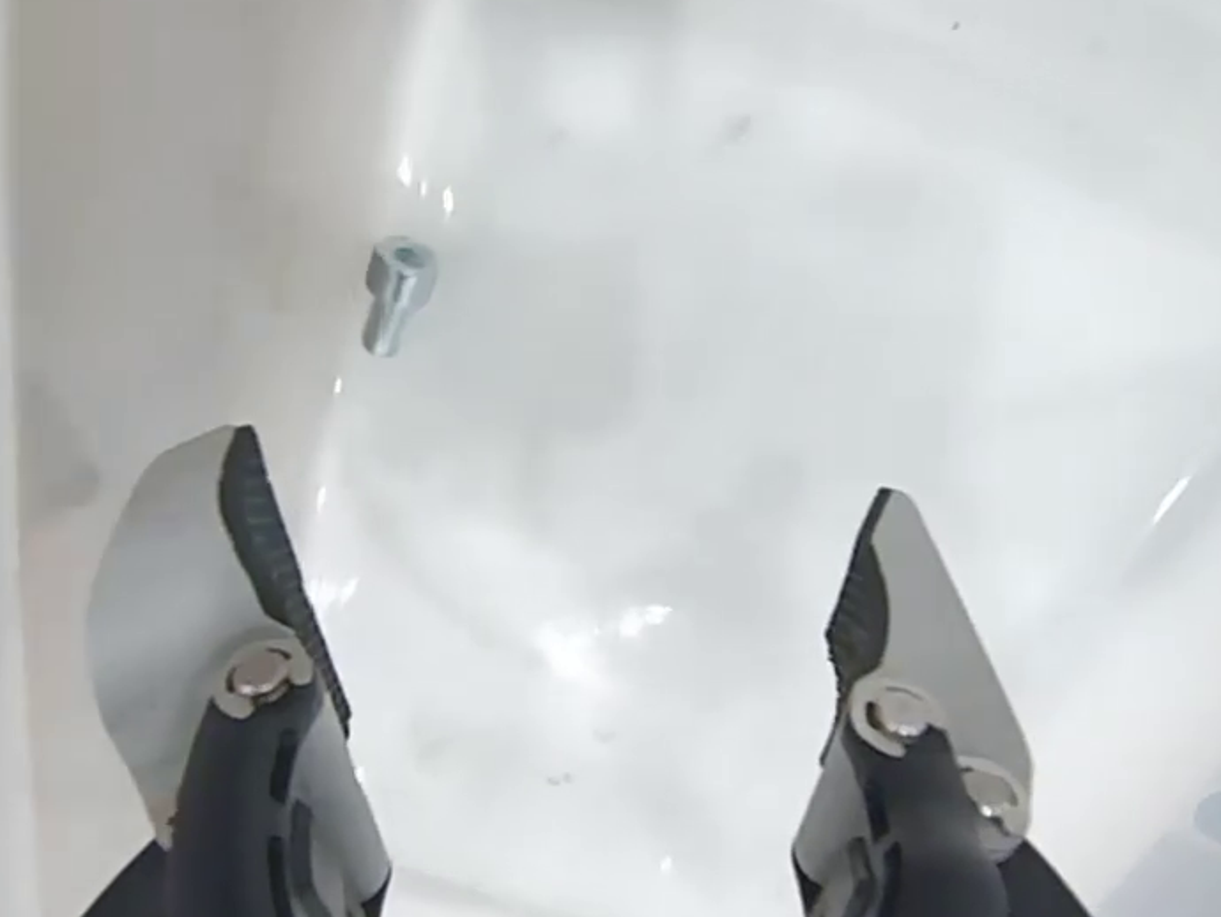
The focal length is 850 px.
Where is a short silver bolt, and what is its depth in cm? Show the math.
Pixel: (400, 271)
Edge pixels: (395, 352), (404, 237)
Size in the image = sqrt((404 - 395)**2 + (352 - 237)**2) = 115 px
Real size ~ 2.3 cm
Distance from the camera = focal length * real size / size in the image = 850 * 2.3 / 115 = 17.0 cm
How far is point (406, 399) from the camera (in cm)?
18.0
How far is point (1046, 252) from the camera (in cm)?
15.1
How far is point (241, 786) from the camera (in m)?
0.081
